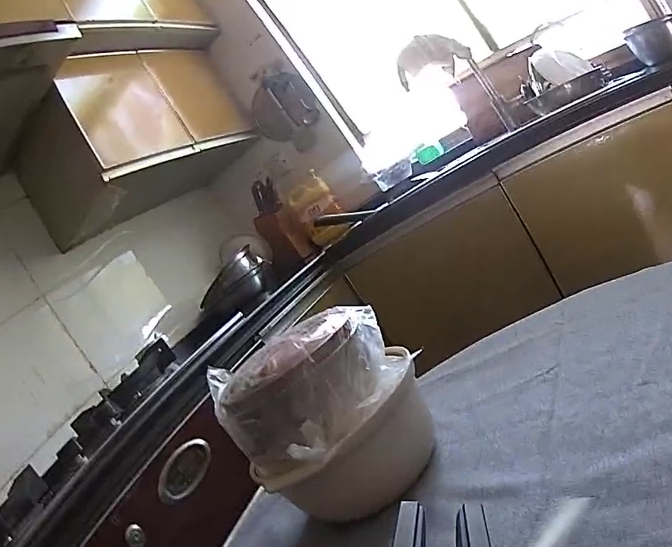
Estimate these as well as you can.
> I'd like the distance from the camera to point <528, 351>. (in centimeters)
46
> How far is point <389, 132> located from point <375, 499> in centimeters?
146
> What depth would a depth sensor at the camera report for point <500, 42> in centimeters?
141
> Tell me the distance from the viewpoint to point <375, 499>. (in centimeters)
37
> Can you tell how far point <450, 529> is from the camera in centimeters?
30
> What's the distance to point <389, 132> from the camera position in centimeters?
165
> How far is point <394, 194> from me, looking through this camera in centimeters?
157
> What's the spatial distance between point <394, 194> and point <360, 97> in centimeters?
39
